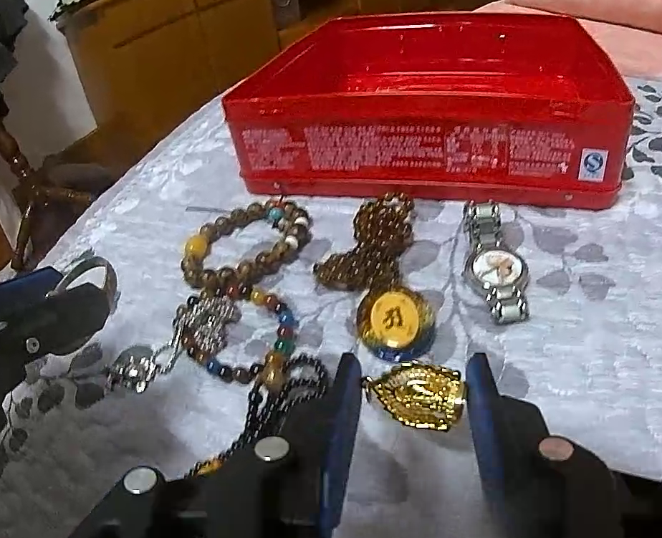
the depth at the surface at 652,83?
33.9 centimeters from the camera.
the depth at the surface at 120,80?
134.4 centimeters from the camera.
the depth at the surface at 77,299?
14.6 centimeters from the camera.
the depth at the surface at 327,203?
27.4 centimeters from the camera.
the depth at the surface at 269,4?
166.0 centimeters from the camera.
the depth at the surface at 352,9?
202.4 centimeters from the camera.
